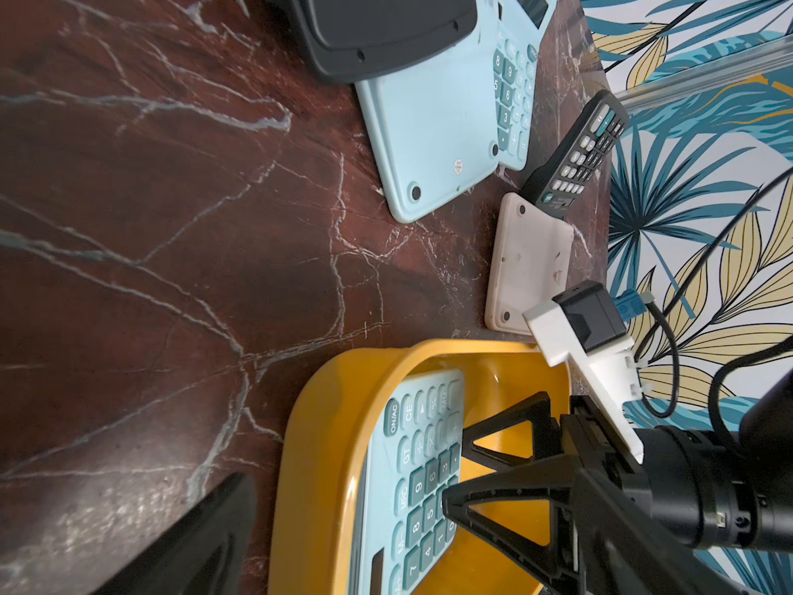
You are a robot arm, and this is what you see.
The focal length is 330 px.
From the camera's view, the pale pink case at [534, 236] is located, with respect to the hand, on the right.
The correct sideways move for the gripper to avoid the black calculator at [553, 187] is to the left.
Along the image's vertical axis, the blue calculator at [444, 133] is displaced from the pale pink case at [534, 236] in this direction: up.
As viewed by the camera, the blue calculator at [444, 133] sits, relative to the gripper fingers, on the right.
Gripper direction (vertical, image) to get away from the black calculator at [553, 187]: down.
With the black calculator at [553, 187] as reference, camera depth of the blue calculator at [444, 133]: closer.
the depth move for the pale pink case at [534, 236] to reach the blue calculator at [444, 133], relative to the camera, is closer
